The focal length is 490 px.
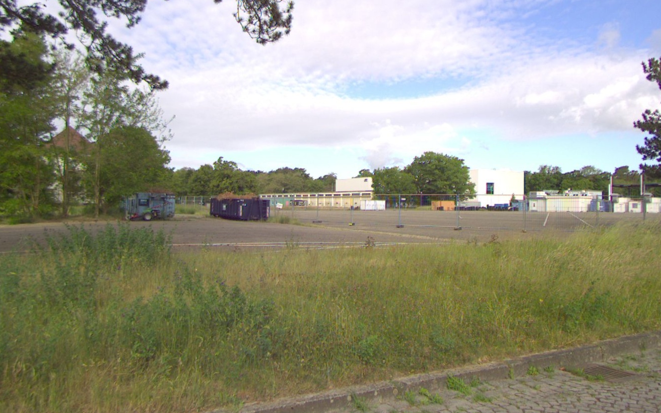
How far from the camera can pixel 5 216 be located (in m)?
24.3

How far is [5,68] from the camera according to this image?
12586 millimetres

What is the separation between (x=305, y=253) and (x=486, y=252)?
12.7 feet

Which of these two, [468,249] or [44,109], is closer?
[468,249]

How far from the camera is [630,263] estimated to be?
24.3 ft

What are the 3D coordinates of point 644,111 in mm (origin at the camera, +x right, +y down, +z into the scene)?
(18812, -5490, 30336)

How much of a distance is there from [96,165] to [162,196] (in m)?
5.17

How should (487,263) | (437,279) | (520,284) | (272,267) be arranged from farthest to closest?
(487,263)
(272,267)
(437,279)
(520,284)

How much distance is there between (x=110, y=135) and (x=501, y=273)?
25711mm

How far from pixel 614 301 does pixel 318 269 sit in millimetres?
4207

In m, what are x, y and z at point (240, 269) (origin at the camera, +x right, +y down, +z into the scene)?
(-1.47, 0.99, 7.96)

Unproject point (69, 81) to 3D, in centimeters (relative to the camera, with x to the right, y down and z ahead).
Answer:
(-1542, -710, 2781)

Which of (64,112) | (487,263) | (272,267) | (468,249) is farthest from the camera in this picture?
(64,112)

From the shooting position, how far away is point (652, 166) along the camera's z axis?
3015 centimetres

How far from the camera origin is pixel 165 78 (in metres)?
12.9

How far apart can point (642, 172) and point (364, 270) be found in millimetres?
30717

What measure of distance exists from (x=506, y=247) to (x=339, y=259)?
3851 millimetres

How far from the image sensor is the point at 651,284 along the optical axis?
25.3 feet

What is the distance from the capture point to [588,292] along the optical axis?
22.9 feet

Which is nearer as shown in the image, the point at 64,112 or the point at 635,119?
the point at 64,112

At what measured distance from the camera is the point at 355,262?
27.8 ft

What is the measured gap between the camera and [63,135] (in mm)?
27578

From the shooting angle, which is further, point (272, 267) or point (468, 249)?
point (468, 249)
